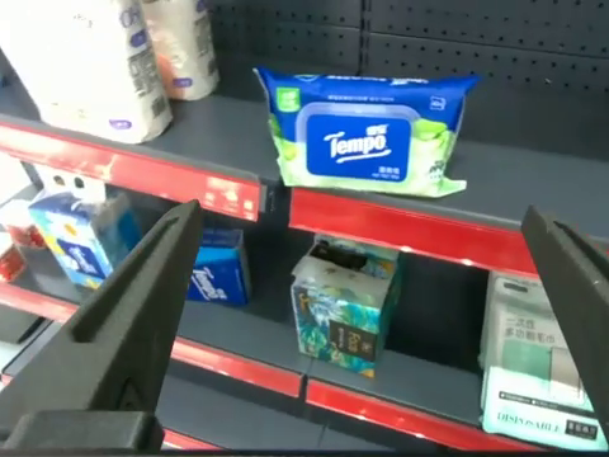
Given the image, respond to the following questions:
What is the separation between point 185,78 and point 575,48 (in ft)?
1.610

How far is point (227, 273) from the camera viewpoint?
73.7cm

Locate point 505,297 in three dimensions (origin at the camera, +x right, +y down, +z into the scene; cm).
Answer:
(32.4, 11.2, 65.0)

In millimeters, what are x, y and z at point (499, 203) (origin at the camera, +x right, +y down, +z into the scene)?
(184, -23, 382)

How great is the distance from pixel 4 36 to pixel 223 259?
1.323 ft

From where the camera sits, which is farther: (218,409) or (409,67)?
(218,409)

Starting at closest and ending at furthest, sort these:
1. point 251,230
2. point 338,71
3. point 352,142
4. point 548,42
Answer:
1. point 352,142
2. point 548,42
3. point 338,71
4. point 251,230

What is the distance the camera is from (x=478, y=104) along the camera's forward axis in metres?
0.531

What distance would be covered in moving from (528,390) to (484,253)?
353 mm

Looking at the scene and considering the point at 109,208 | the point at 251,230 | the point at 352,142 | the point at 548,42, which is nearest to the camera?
the point at 352,142

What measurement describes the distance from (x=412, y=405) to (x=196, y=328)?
1.307 ft

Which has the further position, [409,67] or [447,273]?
[447,273]

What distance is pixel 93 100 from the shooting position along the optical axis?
18.11 inches

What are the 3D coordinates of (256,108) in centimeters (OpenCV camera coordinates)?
(-5.9, -15.1, 53.4)

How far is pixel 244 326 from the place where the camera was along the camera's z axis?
76.1 cm

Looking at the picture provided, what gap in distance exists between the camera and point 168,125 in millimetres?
503

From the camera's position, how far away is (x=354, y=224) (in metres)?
0.405

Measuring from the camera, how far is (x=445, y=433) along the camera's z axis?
2.055 feet

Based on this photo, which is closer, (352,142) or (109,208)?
(352,142)

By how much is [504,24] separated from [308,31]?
27.0 cm

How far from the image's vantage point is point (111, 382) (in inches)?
2.92

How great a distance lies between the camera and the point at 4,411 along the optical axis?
0.067 metres

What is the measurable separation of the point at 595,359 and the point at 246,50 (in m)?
0.684
